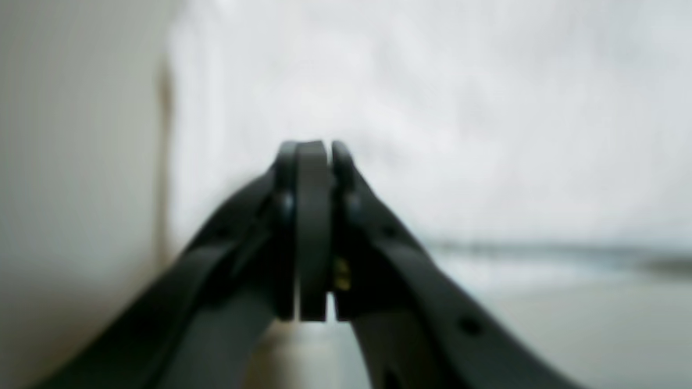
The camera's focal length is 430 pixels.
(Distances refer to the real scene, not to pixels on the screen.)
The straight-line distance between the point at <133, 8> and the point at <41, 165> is 84 mm.
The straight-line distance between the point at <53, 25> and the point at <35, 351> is 151 mm.
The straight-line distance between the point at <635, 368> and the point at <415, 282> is 85 mm.
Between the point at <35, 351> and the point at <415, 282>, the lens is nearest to the point at <415, 282>.
